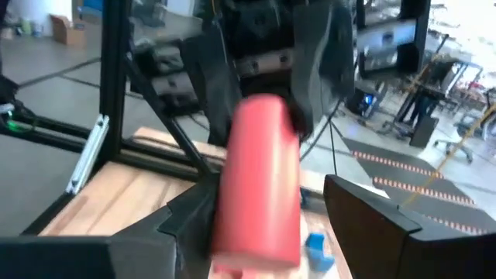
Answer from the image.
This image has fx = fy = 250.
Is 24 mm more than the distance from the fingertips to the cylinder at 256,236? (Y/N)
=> N
